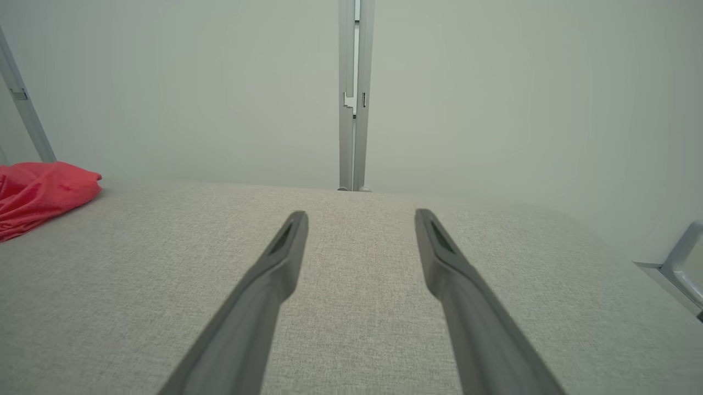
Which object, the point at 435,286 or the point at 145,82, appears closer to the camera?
the point at 435,286

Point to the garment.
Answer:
[44,192]

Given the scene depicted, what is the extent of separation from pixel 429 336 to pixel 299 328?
11.3 centimetres

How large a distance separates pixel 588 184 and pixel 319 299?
82.9 centimetres

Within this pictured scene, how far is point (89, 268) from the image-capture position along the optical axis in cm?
28.3

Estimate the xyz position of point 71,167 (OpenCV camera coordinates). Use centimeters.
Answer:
(-44.6, -4.6, 41.5)

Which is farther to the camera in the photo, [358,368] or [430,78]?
[430,78]

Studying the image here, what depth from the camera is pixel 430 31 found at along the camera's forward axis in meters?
0.613

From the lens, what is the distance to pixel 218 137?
78.0 cm

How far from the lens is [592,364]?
0.703 feet

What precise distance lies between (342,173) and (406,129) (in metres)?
0.214

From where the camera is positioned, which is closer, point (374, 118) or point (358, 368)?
point (358, 368)

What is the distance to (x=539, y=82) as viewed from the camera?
2.065ft

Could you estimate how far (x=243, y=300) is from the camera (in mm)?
69

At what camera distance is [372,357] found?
8.39 inches

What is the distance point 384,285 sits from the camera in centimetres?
27.9

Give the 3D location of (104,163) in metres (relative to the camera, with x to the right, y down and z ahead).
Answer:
(-0.809, -0.110, 0.862)

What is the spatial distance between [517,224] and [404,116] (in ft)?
1.323
